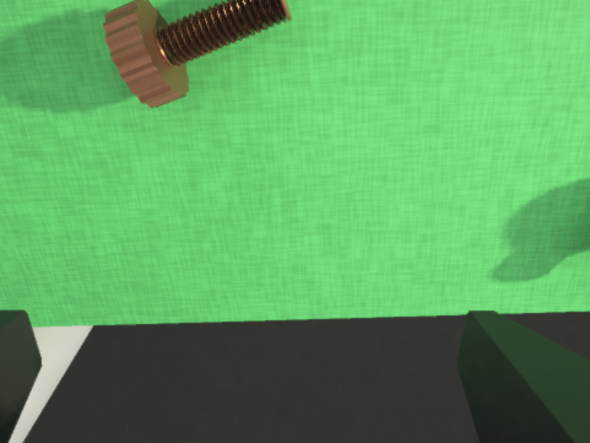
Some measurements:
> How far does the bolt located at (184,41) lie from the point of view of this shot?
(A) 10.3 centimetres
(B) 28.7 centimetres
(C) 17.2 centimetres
C
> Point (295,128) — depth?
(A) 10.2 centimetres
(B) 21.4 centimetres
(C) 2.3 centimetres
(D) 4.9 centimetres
B
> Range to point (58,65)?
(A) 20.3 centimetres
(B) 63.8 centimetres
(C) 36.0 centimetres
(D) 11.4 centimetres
A
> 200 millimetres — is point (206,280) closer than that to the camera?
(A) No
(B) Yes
A
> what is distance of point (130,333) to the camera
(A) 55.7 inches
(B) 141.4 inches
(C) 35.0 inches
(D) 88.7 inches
A
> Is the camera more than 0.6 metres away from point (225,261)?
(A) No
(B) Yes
A
